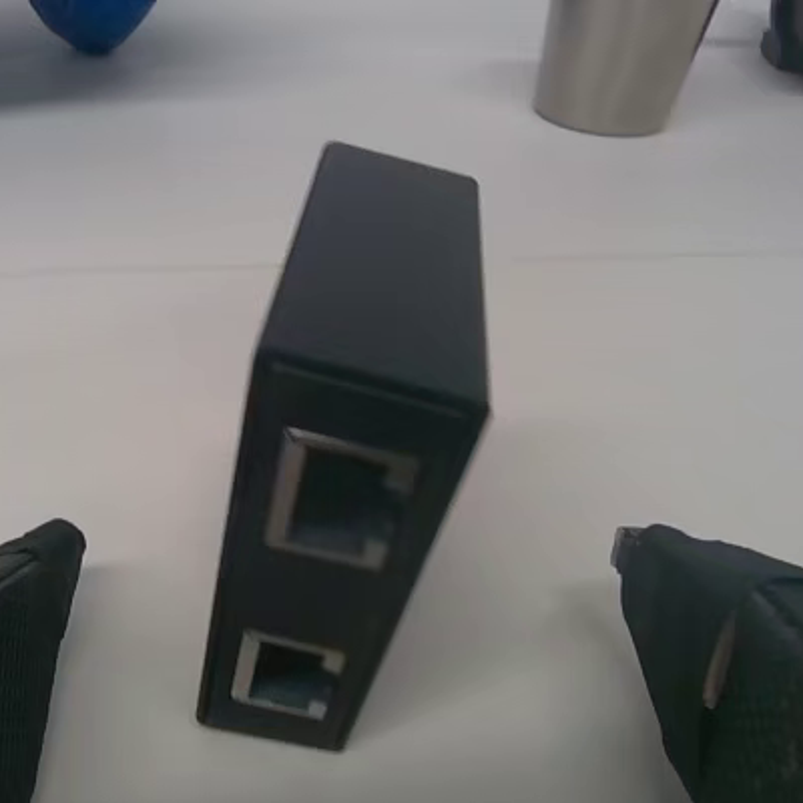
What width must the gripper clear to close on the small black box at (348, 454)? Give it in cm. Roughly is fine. 2 centimeters
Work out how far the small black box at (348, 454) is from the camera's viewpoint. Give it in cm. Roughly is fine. 7 centimeters
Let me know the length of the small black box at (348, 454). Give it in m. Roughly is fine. 0.07 meters
